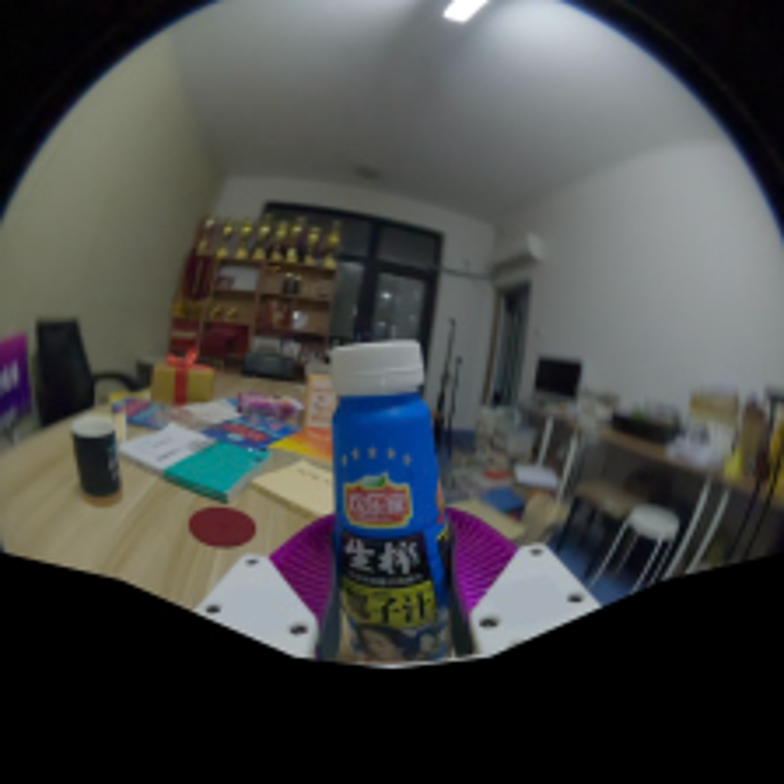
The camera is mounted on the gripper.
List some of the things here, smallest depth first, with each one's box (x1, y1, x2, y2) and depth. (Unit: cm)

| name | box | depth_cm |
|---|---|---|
| dark red round coaster | [189, 508, 256, 546] | 30.4 |
| teal book | [164, 444, 266, 504] | 41.8 |
| white booklet | [119, 424, 214, 472] | 42.6 |
| white booklet | [182, 399, 242, 424] | 73.3 |
| gold gift box | [150, 364, 214, 406] | 75.6 |
| black computer monitor | [536, 357, 581, 399] | 249.0 |
| white air conditioner | [490, 234, 546, 276] | 289.8 |

